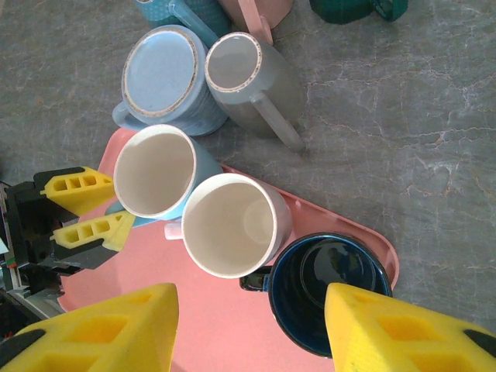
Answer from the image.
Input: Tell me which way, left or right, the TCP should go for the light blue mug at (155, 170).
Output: Left.
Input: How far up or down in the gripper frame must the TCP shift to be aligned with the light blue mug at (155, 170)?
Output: 4.4 cm down.
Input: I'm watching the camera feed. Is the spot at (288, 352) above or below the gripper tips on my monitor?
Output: Below.
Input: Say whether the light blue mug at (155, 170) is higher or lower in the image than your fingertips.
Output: Higher.
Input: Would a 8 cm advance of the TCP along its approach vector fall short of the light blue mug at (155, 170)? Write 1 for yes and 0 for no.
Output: 1
